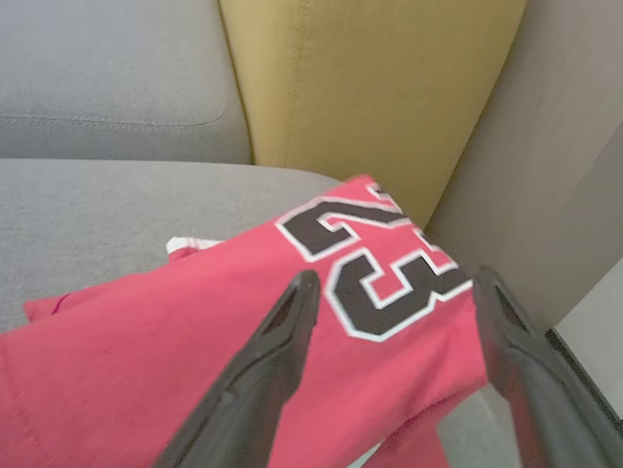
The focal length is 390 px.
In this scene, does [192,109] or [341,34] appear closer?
[341,34]

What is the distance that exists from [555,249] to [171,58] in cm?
63.4

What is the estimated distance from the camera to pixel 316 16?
0.422m

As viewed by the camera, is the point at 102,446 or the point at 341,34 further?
the point at 341,34

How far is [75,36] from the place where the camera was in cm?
59.9

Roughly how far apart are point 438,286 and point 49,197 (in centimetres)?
31.3

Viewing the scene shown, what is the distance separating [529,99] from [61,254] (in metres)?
0.526

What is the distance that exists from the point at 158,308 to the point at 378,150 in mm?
411

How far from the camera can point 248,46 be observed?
0.575 m

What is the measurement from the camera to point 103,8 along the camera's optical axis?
0.694 metres

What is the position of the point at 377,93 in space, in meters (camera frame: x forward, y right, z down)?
(0.478, 0.081, -0.172)

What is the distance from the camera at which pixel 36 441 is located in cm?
15.4

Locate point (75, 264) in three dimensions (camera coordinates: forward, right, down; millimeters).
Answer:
(290, -154, 21)

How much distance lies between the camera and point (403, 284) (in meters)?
0.181

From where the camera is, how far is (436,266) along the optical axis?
184 mm

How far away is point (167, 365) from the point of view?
0.566 ft

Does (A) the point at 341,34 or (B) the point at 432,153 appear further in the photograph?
(B) the point at 432,153

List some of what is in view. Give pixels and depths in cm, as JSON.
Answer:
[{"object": "yellow backrest", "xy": [359, 35], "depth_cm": 43.0}]
